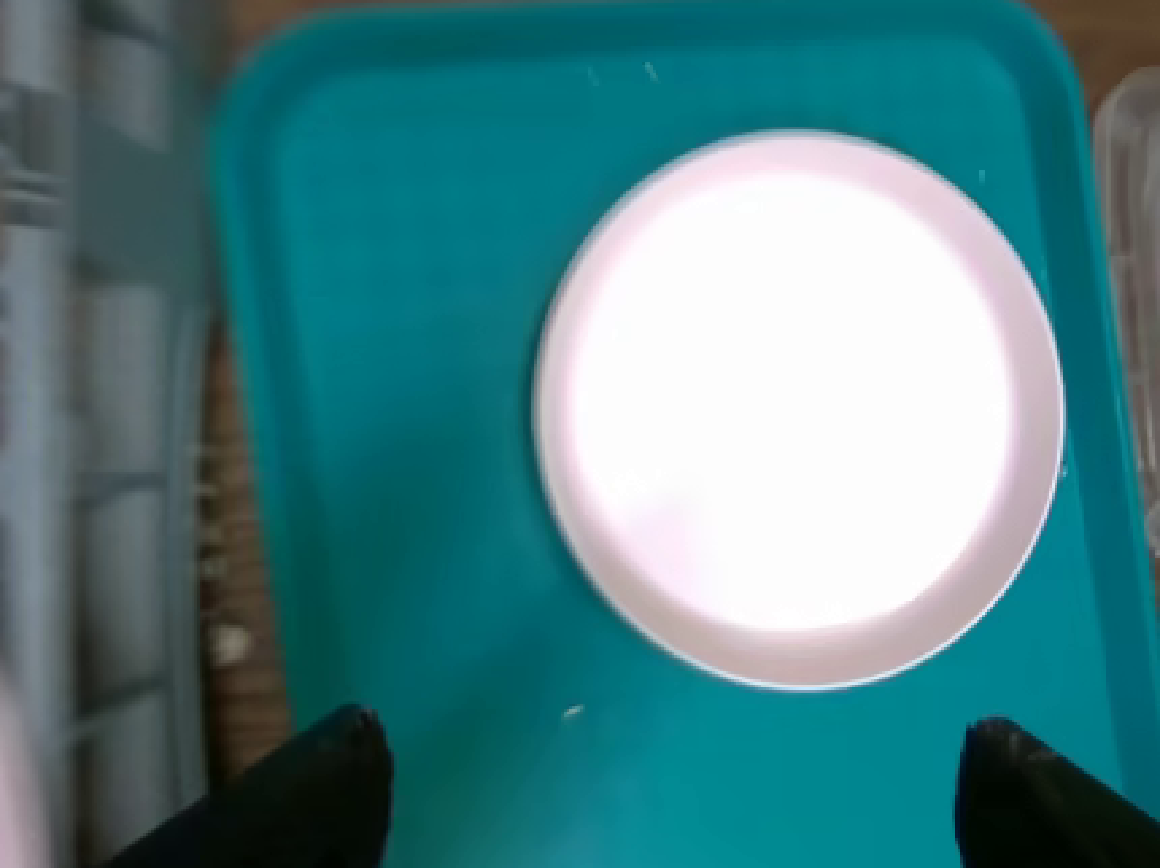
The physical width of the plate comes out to 184 mm.
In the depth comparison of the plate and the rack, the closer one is the rack.
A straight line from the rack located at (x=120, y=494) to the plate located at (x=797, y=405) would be 204 mm long.
